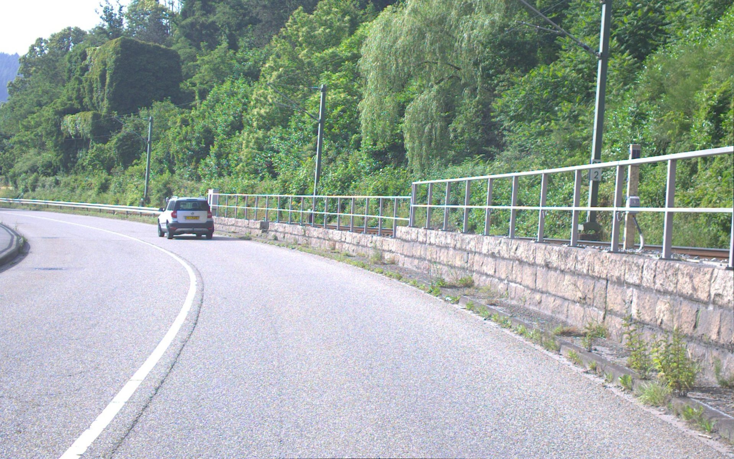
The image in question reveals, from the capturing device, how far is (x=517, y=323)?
16.4m

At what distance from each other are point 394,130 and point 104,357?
53.4m

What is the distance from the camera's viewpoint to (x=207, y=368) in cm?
1222

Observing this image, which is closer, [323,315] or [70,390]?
[70,390]

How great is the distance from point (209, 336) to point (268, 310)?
3.71 m

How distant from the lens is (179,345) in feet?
46.2

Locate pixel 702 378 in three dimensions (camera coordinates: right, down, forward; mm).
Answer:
(2541, 1151, 9858)

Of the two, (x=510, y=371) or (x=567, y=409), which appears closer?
(x=567, y=409)

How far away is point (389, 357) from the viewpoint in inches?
515

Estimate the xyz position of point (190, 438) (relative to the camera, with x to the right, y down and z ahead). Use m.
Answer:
(-1.12, 1.37, 8.47)

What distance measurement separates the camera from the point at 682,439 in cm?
851

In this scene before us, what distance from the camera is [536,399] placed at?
10.4m

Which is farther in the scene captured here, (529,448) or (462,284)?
(462,284)

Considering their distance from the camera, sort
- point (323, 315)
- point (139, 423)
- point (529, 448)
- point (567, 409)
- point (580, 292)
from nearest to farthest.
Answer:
1. point (529, 448)
2. point (139, 423)
3. point (567, 409)
4. point (580, 292)
5. point (323, 315)

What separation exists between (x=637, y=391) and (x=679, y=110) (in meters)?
34.1

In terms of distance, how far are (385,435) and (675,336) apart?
9.46 feet

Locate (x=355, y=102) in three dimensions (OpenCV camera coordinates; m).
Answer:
(-0.54, -7.26, 78.33)

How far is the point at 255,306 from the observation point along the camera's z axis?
19.4 metres

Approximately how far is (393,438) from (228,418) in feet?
4.35

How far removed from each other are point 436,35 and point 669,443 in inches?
2190

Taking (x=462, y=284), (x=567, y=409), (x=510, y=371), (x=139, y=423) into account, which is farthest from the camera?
(x=462, y=284)

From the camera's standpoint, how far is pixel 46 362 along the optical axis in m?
12.5

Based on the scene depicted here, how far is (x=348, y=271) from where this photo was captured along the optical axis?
29.3 metres
